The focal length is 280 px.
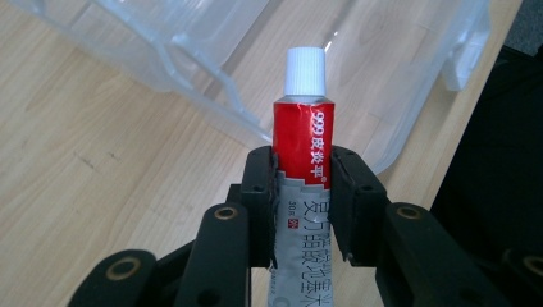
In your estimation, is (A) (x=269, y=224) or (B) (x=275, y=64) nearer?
(A) (x=269, y=224)

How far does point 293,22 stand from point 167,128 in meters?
0.184

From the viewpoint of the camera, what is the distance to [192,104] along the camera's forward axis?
0.968ft

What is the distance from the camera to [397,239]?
6.6 cm

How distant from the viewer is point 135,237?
0.864ft

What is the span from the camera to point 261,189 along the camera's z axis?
8.1 centimetres

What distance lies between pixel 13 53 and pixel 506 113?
1.800 feet

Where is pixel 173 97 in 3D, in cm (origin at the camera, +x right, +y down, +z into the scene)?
(-10.5, -6.0, 29.8)

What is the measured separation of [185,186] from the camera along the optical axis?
0.273 meters

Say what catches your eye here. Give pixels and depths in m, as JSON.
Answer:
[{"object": "ointment tube", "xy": [301, 137], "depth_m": 0.095}, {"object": "white cap", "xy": [305, 72], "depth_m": 0.100}]

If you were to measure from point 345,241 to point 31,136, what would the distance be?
35.2 cm

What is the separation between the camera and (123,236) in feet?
0.866

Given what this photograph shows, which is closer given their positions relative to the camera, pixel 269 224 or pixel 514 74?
pixel 269 224

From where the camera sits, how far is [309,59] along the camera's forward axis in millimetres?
100

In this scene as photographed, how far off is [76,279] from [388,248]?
29.5 centimetres

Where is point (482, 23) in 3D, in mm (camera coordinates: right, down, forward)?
(151, -94, 198)

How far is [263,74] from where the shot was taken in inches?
11.83

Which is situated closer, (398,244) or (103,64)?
(398,244)
